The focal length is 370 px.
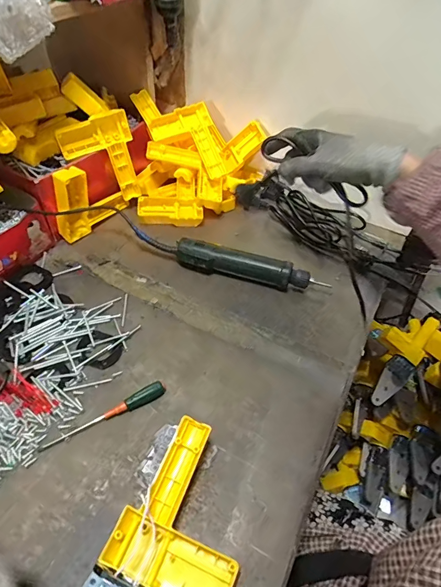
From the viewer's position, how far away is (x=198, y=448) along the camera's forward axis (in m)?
0.38

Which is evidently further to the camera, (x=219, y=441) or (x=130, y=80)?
(x=130, y=80)

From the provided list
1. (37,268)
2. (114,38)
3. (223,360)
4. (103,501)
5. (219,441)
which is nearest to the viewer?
(103,501)

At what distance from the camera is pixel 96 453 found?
0.41 m

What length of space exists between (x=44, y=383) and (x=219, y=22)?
0.61 meters

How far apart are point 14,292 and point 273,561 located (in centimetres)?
46.2

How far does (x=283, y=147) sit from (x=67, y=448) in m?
0.45

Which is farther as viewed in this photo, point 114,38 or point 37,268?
point 114,38

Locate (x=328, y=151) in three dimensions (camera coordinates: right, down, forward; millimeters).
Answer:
(122, -160, 416)

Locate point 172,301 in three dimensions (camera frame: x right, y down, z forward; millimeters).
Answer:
(-73, 11, 553)

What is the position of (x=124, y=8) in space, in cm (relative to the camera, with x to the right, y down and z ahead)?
(-15.4, -46.2, 59.5)

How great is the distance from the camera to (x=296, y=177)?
1.529 feet

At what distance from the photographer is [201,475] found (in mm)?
396

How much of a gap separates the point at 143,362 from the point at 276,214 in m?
0.38

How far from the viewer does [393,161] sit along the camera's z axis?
1.300 feet

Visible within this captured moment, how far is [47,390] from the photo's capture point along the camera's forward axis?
442 millimetres

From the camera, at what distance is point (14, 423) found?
0.42 m

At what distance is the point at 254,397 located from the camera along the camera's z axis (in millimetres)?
457

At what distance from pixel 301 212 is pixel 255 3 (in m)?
0.34

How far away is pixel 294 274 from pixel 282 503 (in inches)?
12.28

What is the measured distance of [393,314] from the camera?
1.16 metres

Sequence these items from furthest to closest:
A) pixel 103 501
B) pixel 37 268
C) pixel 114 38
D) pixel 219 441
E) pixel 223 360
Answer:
1. pixel 114 38
2. pixel 37 268
3. pixel 223 360
4. pixel 219 441
5. pixel 103 501

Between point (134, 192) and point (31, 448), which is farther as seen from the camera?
point (134, 192)
